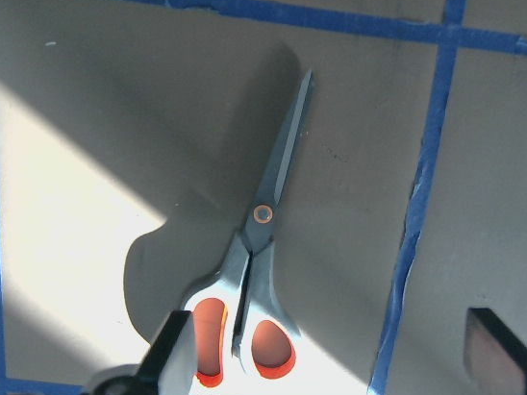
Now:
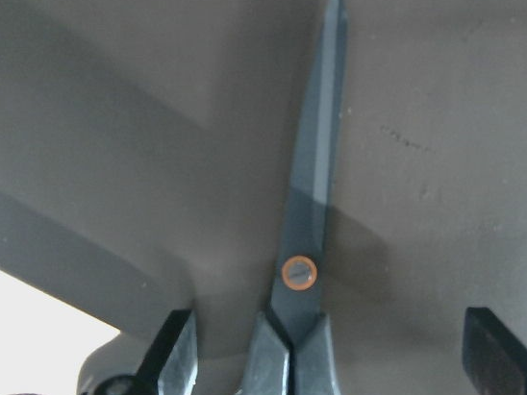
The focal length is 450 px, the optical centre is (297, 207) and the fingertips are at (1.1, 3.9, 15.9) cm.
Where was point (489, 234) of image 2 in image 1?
[371, 214]
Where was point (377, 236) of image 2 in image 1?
[310, 203]
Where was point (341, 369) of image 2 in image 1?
[277, 273]
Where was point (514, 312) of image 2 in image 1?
[379, 260]
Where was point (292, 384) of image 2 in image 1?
[248, 273]
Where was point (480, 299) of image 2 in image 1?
[361, 248]
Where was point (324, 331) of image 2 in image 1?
[270, 248]
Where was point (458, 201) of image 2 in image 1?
[357, 193]
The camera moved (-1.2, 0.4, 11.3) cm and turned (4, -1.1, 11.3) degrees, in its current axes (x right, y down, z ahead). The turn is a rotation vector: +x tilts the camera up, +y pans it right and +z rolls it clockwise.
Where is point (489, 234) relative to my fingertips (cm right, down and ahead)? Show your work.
In image 1: (371, 214)
Lens distortion: small
With the camera's turn undone = (371, 214) rotated by (-4, 1.1, -11.3) degrees = (383, 230)
Disparity in x = 383 − 489 = -106 px
Pixels from centre = 383 − 297 = 86 px
Depth = (focal length × move right − pixels from centre × move ahead) ÷ disparity = (450 × (-1.2) − 86 × 11.3) ÷ (-106) = (-540 − 971.8) ÷ (-106) = -1511.8 ÷ (-106) = 14.3 cm
Right of the camera = (x − centre x) × depth ÷ focal length = (489 − 297) × 14.3 ÷ 450 = 6.1 cm
Down from the camera = (y − centre y) × depth ÷ focal length = (234 − 207) × 14.3 ÷ 450 = 0.9 cm
Offset = (right, down, depth) − fingertips = (6.1, 0.9, 14.3) − (1.1, 3.9, 15.9) = (5.0, -3.0, -1.6) cm
Between the fingers? no
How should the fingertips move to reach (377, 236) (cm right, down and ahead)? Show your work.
In image 1: (310, 203)
Lens distortion: small
With the camera's turn undone = (310, 203) rotated by (-4, 1.1, -11.3) degrees = (321, 231)
Disparity in x = 321 − 377 = -56 px
Pixels from centre = 321 − 297 = 24 px
Depth = (focal length × move right − pixels from centre × move ahead) ÷ disparity = (450 × (-1.2) − 24 × 11.3) ÷ (-56) = (-540 − 271.2) ÷ (-56) = -811.2 ÷ (-56) = 14.5 cm
Right of the camera = (x − centre x) × depth ÷ focal length = (377 − 297) × 14.5 ÷ 450 = 2.6 cm
Down from the camera = (y − centre y) × depth ÷ focal length = (236 − 207) × 14.5 ÷ 450 = 0.9 cm
Offset = (right, down, depth) − fingertips = (2.6, 0.9, 14.5) − (1.1, 3.9, 15.9) = (1.5, -3.0, -1.4) cm
Between the fingers? no
